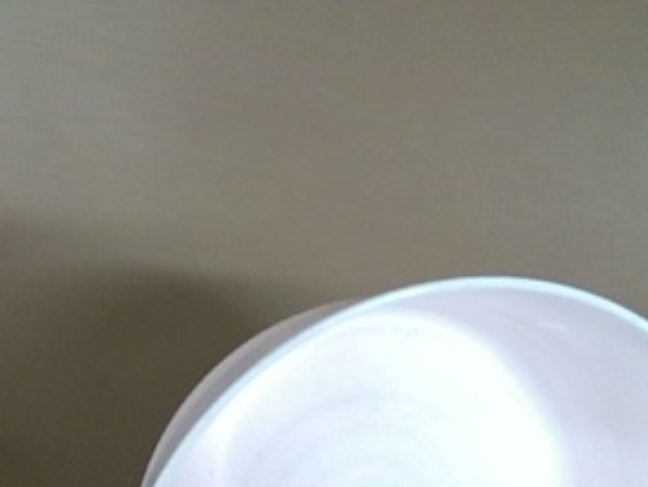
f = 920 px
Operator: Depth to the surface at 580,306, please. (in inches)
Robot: around 6.4 in
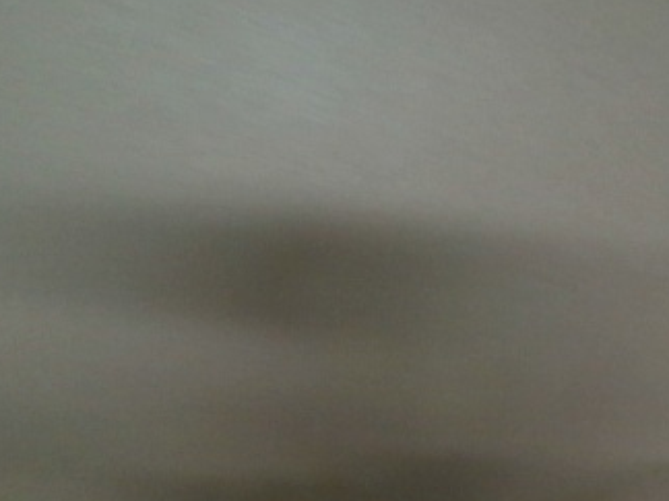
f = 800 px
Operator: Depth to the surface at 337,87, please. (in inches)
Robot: around 9.8 in
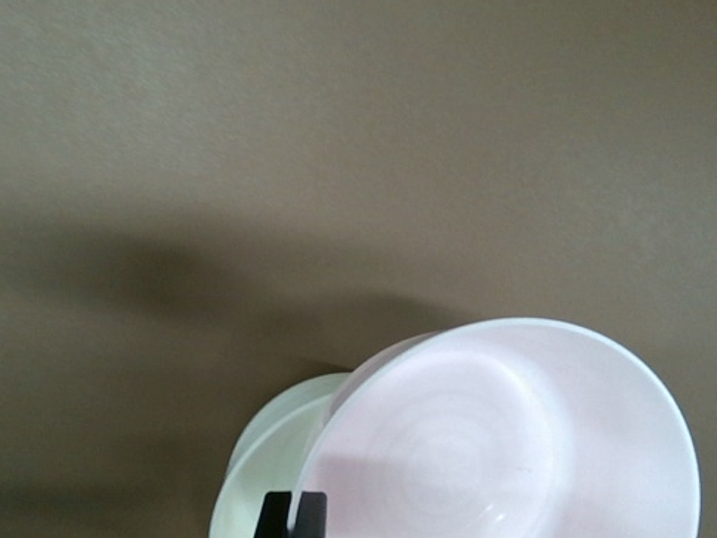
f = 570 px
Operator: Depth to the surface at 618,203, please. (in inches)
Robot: around 11.2 in
